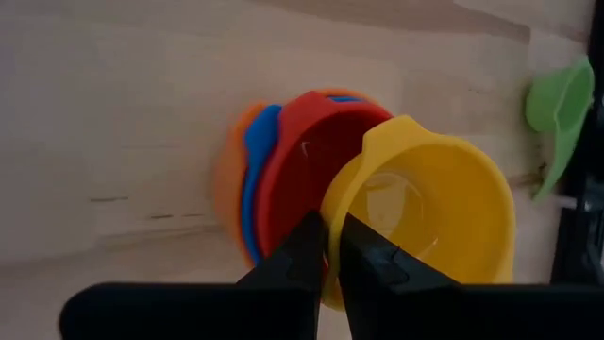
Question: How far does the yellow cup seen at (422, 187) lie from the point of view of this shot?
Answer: I'd say 5.0 inches.

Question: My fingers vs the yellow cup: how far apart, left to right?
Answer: 1.6 inches to the right, roughly.

